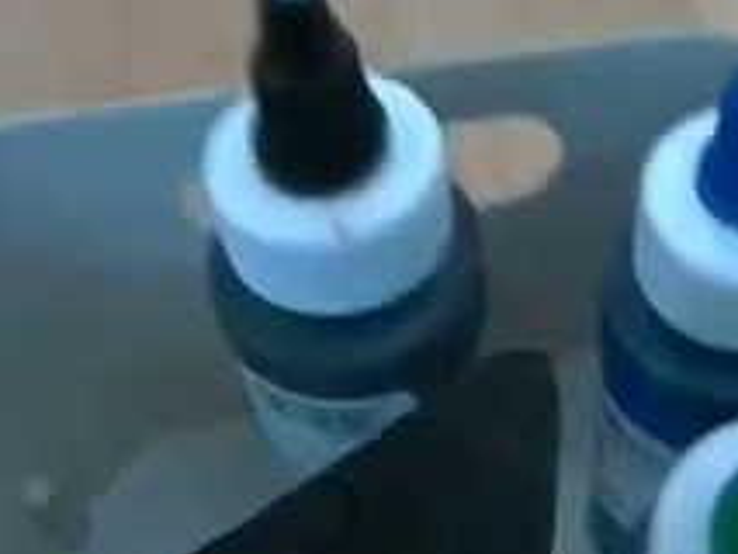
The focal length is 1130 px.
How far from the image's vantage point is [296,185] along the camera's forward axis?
0.13 m

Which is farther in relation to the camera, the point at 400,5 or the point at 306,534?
the point at 400,5

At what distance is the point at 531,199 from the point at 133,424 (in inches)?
3.24

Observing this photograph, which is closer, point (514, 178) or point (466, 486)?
point (466, 486)

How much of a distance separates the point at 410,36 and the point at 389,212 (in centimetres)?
15.7

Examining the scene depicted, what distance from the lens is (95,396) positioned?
0.21m

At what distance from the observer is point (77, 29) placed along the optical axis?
0.972 feet

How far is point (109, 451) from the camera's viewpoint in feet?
0.72

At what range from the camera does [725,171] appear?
0.377 ft

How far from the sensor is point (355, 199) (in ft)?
0.44

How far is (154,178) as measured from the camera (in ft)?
0.58

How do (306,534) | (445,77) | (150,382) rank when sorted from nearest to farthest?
(306,534)
(445,77)
(150,382)

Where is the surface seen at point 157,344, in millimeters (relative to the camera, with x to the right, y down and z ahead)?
(-33, 11, 202)

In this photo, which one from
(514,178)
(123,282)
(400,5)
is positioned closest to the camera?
(123,282)

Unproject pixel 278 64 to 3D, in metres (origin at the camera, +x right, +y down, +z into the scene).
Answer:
(-0.009, -0.023, 0.124)

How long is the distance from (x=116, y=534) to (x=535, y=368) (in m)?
0.14

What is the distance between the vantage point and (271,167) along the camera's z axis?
5.31 inches

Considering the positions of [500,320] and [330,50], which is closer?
[330,50]

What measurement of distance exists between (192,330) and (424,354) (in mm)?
63

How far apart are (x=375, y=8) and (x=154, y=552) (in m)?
0.14

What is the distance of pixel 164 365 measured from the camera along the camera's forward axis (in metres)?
0.21

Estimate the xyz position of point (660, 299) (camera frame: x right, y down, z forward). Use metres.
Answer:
(0.033, 0.003, 0.127)

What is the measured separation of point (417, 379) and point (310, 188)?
0.03m
